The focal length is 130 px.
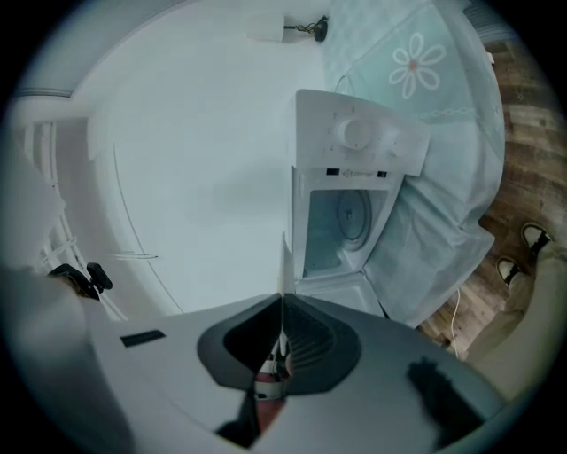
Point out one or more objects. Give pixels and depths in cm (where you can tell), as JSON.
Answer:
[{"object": "plate", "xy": [283, 258]}, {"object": "microwave", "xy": [353, 199], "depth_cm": 36.5}]

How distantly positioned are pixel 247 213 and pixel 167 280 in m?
0.989

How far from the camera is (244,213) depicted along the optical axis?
2.255 ft

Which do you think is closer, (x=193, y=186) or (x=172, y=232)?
(x=193, y=186)

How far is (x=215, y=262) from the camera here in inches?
32.25

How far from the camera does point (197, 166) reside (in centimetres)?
56.0

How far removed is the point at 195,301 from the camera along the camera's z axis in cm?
100.9

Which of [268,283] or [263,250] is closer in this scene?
[263,250]

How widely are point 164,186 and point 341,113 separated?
87.0 cm

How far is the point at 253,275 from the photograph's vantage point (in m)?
0.887

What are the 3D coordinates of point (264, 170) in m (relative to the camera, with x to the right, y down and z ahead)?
(-0.096, -0.265, 0.604)

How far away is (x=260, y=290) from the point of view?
38.00 inches

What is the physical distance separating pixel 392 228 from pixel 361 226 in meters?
0.083

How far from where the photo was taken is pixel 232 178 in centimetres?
60.6

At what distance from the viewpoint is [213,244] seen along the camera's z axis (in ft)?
2.475

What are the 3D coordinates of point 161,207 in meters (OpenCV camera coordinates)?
(-0.730, -0.110, 0.627)

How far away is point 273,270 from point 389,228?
737mm

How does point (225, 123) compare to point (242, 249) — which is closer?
point (225, 123)
